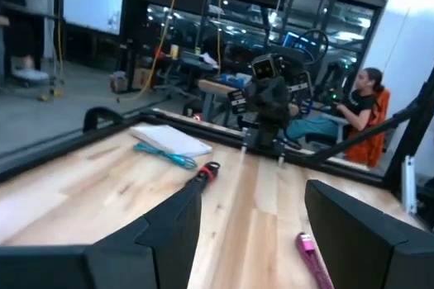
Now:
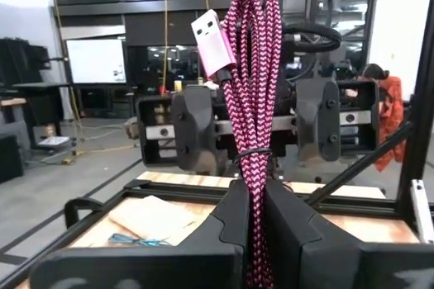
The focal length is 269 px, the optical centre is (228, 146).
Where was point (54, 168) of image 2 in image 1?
[28, 102]
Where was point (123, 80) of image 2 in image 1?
[116, 31]
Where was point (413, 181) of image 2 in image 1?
[406, 157]
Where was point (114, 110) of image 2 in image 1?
[98, 60]
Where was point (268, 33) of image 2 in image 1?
moved
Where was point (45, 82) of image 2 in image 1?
[30, 8]
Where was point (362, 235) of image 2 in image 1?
[356, 192]
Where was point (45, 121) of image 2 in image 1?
[24, 52]
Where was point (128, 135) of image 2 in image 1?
[112, 88]
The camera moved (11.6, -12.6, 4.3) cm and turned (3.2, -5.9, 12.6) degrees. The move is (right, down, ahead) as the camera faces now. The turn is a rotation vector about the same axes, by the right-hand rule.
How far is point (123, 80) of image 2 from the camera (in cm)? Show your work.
Match in image 1: (116, 31)
Lens distortion: small
Without the rotation = (116, 31) rotated by (-3.2, 5.9, -12.6) degrees = (130, 75)
Parallax in x = 130 - 123 = 7 px, too small to triangulate
Estimated depth ≈ 495.9 cm
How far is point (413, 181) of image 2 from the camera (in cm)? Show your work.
Match in image 1: (406, 157)
Lens distortion: small
Without the rotation = (406, 157) rotated by (-3.2, 5.9, -12.6) degrees = (448, 128)
Parallax in y = 128 - 181 = -53 px
Pixels from centre = 128 - 146 = -18 px
Depth = (focal length × move down - pixels from centre × move ahead) / parallax = (269 × (-12.6) - (-18) × 4.3) / (-53) = (-3389.4 - (-77.4)) / (-53) = -3312 / (-53) = 62.5 cm
